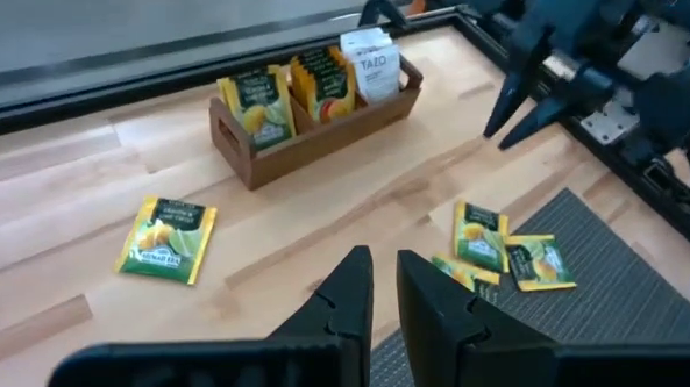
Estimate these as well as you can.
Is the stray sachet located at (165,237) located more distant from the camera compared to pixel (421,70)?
No.
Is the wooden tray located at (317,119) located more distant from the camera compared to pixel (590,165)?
No.
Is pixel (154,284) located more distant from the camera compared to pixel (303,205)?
No.
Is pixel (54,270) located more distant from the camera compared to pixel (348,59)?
No.
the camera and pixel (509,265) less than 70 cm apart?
Yes.
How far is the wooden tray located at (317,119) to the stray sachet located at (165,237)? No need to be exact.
19 cm.
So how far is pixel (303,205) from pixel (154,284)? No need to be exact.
15 cm.
